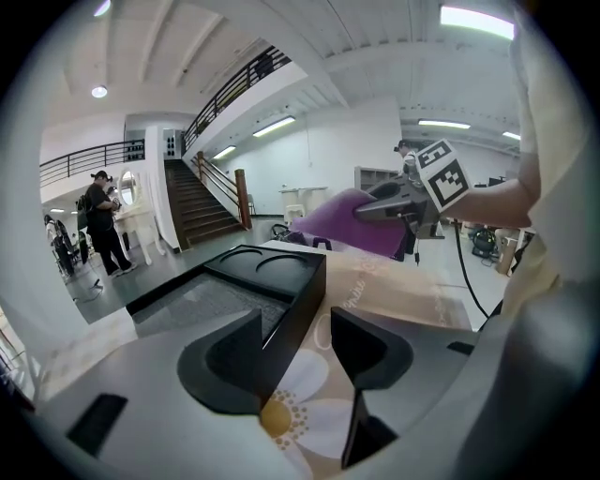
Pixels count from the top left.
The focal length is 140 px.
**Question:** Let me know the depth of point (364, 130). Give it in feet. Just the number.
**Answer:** 7.2

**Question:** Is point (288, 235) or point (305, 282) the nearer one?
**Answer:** point (305, 282)

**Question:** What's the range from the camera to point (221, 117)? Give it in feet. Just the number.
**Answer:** 8.0

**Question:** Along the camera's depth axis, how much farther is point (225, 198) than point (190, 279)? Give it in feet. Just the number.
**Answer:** 10.0

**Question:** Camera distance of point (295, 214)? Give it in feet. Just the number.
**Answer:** 10.3

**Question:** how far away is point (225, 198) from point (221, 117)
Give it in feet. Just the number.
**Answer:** 6.5

